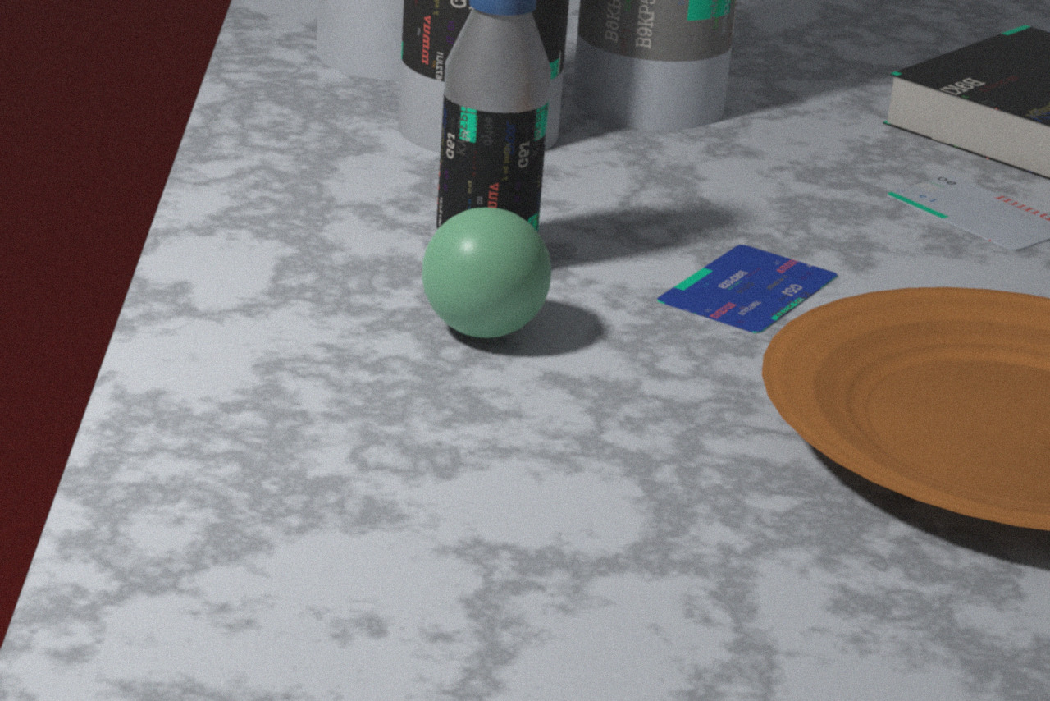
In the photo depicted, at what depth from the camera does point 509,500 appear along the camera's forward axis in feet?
2.69

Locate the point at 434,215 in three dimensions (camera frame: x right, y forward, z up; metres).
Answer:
(-0.045, 1.066, 0.067)

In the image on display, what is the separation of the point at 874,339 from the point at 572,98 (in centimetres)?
34.0

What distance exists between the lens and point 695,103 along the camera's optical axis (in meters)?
1.20

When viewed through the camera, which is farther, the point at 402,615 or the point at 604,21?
the point at 604,21

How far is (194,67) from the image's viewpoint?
3.44m

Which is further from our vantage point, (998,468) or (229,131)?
(229,131)

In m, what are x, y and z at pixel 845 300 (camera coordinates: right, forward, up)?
(0.144, 0.964, 0.022)

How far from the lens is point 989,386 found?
3.050ft

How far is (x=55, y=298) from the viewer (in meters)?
2.65

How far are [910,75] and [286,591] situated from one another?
60.5 centimetres

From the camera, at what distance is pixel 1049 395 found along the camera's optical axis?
92.6cm

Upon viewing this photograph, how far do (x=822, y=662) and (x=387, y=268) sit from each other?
1.138ft

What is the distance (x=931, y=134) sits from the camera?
1.22 metres

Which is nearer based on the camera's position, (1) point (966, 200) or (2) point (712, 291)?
(2) point (712, 291)

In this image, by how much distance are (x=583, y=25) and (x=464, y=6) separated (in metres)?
0.12

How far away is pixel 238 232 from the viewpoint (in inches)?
40.54

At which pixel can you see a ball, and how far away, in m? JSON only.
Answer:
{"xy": [486, 272], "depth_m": 0.911}
